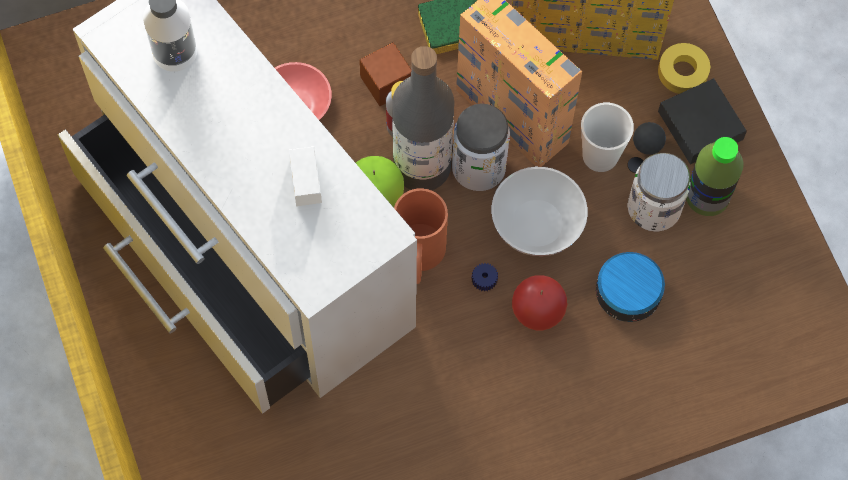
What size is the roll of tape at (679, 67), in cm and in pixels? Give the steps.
True size ≈ 7.2 cm
Endpoints: (659, 77), (706, 55)
Apparent size = √((706 − 659)² + (77 − 55)²) = 52 px
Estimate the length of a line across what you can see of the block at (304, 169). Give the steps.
True size ≈ 6.5 cm
Endpoints: (301, 148), (309, 204)
Apparent size = √((309 − 301)² + (204 − 148)²) = 57 px
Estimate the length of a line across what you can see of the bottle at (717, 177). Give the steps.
True size ≈ 5.6 cm
Endpoints: (694, 168), (736, 184)
Apparent size = √((736 − 694)² + (184 − 168)²) = 45 px
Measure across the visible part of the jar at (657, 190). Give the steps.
True size ≈ 6.9 cm
Endpoints: (633, 183), (685, 200)
Apparent size = √((685 − 633)² + (200 − 183)²) = 55 px
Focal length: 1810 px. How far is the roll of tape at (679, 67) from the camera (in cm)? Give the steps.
Distance = focal length × true size ÷ apparent size = 1810 × 7.2 ÷ 52 = 250.6 cm
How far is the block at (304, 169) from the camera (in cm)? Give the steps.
Distance = focal length × true size ÷ apparent size = 1810 × 6.5 ÷ 57 = 206.4 cm
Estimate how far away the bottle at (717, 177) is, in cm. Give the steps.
Distance = focal length × true size ÷ apparent size = 1810 × 5.6 ÷ 45 = 225.2 cm
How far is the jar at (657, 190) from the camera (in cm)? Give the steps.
Distance = focal length × true size ÷ apparent size = 1810 × 6.9 ÷ 55 = 227.1 cm
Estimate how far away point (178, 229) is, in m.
2.11
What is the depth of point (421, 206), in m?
2.30
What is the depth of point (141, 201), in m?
2.34
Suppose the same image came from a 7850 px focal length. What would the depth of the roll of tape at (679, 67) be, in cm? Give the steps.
Distance = focal length × true size ÷ apparent size = 7850 × 7.2 ÷ 52 = 1086.9 cm
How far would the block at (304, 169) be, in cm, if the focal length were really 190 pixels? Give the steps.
Distance = focal length × true size ÷ apparent size = 190 × 6.5 ÷ 57 = 21.7 cm
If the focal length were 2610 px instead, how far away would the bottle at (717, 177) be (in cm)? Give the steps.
Distance = focal length × true size ÷ apparent size = 2610 × 5.6 ÷ 45 = 324.8 cm
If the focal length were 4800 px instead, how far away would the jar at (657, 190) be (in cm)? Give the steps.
Distance = focal length × true size ÷ apparent size = 4800 × 6.9 ÷ 55 = 602.2 cm
